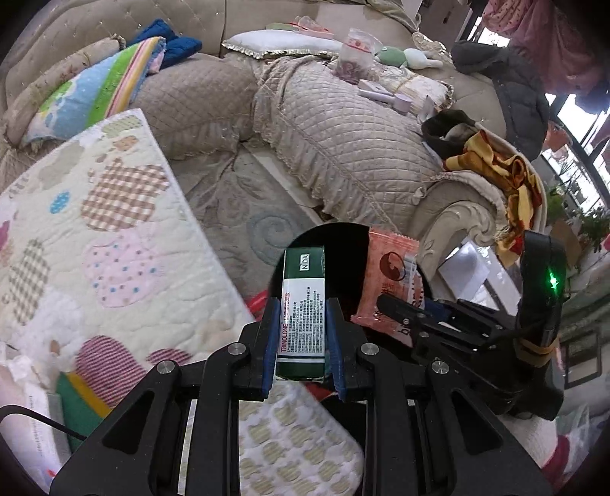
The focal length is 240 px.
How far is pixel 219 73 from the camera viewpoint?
2.413 ft

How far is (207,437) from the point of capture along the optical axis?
41 millimetres

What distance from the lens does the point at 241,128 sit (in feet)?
3.194

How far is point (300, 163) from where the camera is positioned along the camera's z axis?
875 millimetres

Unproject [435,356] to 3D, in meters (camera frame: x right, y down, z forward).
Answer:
(0.080, 0.064, 0.113)

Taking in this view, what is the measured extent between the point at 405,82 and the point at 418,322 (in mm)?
1042

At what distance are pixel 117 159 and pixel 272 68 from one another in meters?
0.916

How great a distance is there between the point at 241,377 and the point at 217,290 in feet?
0.463

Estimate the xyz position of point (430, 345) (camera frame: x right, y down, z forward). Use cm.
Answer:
(7.8, 5.8, 11.9)

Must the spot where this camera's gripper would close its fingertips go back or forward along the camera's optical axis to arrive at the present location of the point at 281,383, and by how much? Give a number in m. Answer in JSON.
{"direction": "forward", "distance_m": 0.039}

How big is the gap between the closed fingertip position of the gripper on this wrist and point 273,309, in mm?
28

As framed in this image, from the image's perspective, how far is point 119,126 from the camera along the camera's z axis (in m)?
0.285

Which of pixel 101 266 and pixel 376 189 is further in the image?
pixel 376 189

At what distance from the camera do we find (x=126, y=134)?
276 mm

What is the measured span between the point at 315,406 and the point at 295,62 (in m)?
1.157

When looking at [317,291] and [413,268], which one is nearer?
[317,291]

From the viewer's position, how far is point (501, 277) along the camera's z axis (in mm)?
970

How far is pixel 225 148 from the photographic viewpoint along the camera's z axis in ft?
3.244

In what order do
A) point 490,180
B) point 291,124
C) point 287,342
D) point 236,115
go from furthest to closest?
point 236,115 > point 291,124 > point 490,180 > point 287,342

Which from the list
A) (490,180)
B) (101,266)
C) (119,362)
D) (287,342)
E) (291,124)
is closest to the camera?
(287,342)

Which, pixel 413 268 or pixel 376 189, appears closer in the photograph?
pixel 413 268

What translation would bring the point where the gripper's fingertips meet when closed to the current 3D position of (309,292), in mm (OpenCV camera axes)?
(4, -12, -3)

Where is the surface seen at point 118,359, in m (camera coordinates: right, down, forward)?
(-0.157, 0.094, 0.139)

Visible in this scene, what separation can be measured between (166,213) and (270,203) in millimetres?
695

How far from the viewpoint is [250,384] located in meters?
0.066

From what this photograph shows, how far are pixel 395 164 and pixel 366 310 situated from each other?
0.526 meters

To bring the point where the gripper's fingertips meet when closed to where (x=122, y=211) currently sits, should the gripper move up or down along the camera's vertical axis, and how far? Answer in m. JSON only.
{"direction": "up", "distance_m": 0.079}
